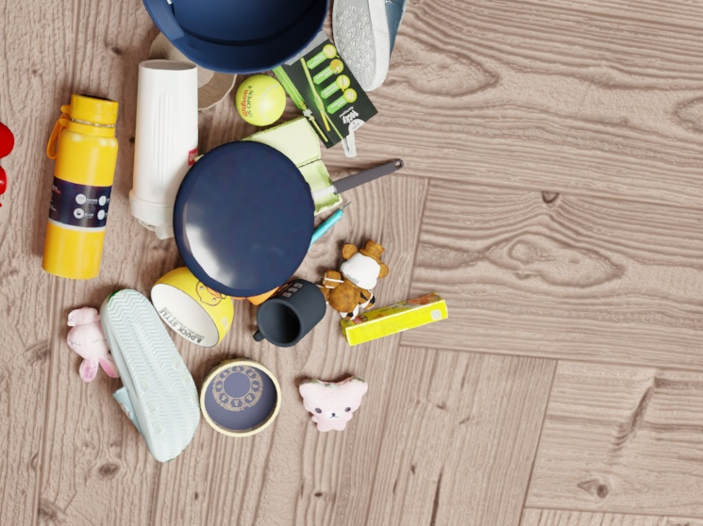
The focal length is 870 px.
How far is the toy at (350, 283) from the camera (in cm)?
121.0
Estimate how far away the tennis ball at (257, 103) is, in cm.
112.8
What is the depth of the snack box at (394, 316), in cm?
124.0
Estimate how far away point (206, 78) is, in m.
1.109
